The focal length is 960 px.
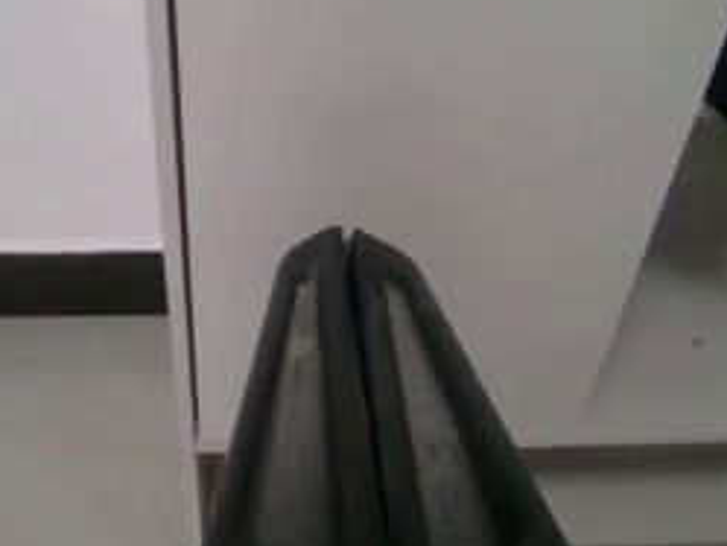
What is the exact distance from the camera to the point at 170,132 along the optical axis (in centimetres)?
35.2

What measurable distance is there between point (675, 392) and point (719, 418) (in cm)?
2.7

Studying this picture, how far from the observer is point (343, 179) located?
1.247 feet

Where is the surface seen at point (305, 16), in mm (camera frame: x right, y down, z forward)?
(-21, -89, 332)

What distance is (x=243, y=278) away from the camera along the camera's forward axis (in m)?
0.41

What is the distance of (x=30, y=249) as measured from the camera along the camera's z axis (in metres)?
0.64

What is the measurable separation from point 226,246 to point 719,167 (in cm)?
42.1

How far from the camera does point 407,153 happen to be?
1.232ft

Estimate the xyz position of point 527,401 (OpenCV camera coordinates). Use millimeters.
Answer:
(81, 65, 489)

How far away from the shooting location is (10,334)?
662 millimetres

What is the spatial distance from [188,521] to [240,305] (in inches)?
7.02

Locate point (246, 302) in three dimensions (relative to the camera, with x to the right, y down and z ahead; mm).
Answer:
(-52, 13, 416)

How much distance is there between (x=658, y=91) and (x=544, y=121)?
0.04m

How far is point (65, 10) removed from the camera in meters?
0.55

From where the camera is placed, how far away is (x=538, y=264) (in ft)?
1.39

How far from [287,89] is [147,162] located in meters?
0.29

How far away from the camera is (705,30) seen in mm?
358
